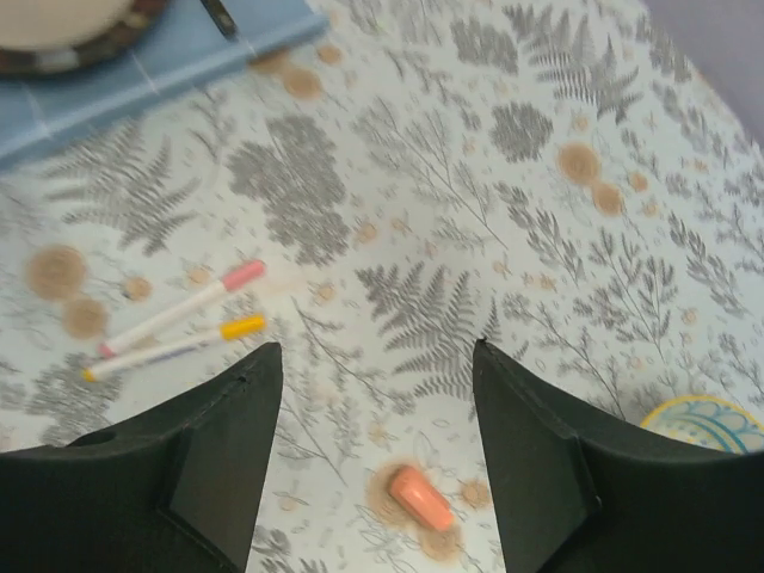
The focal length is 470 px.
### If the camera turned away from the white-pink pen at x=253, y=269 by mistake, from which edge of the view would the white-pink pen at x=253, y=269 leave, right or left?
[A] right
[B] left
B

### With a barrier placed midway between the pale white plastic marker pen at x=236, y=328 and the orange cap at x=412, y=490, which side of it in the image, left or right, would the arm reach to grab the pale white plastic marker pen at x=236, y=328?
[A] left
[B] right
A

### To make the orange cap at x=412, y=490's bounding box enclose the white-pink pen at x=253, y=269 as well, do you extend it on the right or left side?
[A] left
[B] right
A

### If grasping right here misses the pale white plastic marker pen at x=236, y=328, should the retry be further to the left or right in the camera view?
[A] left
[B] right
A

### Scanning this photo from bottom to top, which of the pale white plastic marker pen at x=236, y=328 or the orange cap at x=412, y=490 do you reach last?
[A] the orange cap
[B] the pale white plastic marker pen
B

